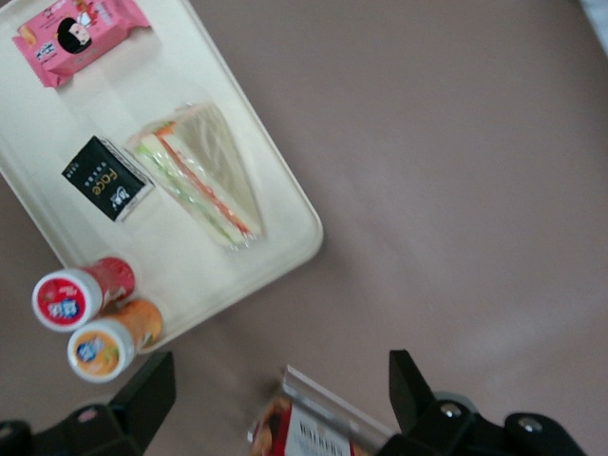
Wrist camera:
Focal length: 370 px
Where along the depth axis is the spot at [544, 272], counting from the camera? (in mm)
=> 389 mm
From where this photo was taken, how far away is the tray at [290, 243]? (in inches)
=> 15.5 in
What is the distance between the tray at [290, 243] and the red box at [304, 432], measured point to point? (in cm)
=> 18.8 cm
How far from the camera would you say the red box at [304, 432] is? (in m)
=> 0.354 m
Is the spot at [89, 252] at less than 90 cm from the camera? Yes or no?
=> yes
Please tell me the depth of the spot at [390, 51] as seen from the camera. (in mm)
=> 371 mm
